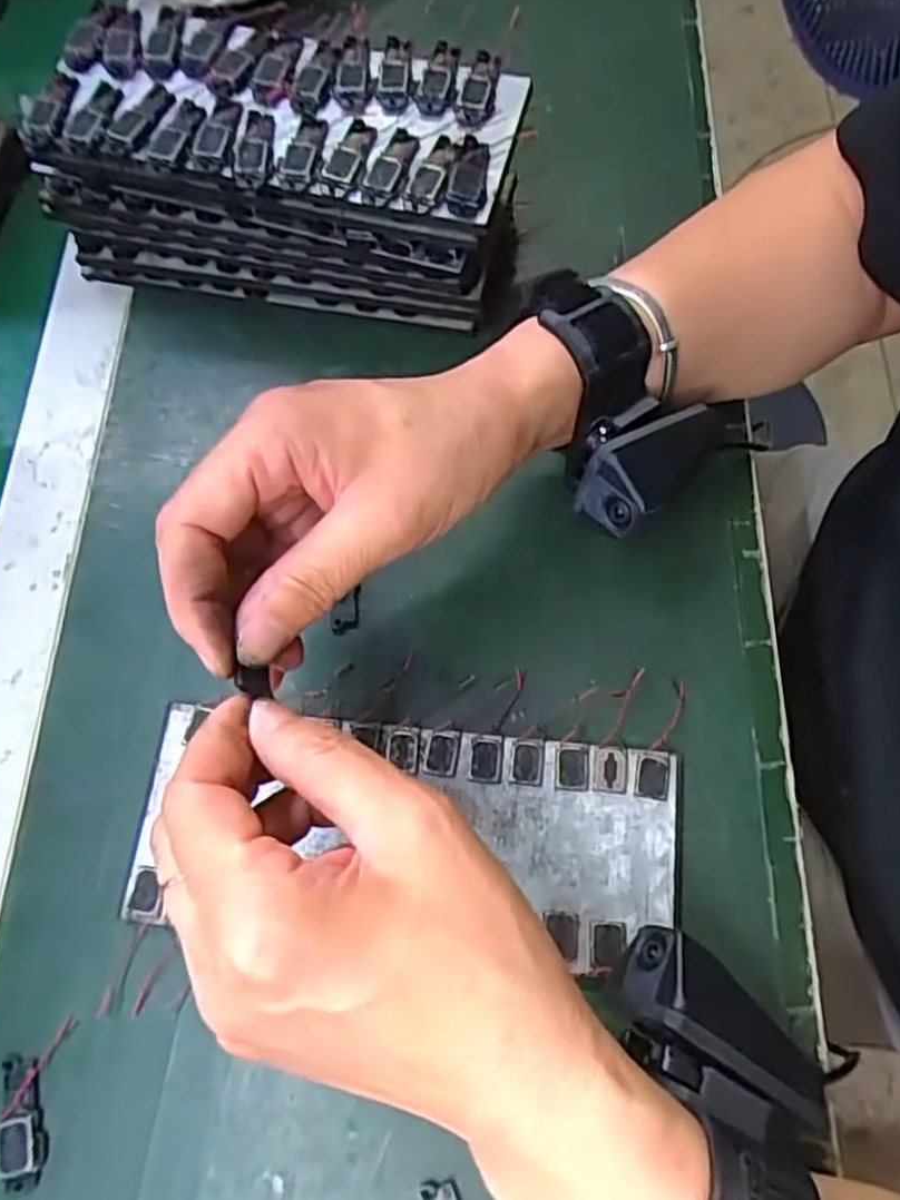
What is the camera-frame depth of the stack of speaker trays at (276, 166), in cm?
37.3
